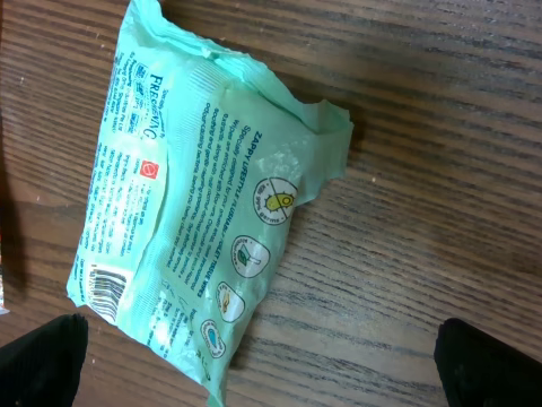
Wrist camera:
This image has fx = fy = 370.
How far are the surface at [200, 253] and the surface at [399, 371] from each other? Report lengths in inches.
about 3.3 inches
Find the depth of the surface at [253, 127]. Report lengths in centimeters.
about 8.9 centimeters
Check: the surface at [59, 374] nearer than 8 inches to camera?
yes
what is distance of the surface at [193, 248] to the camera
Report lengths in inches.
about 4.4 inches
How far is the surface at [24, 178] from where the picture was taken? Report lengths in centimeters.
about 16.0 centimeters
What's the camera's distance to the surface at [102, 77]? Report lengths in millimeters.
about 134 millimeters
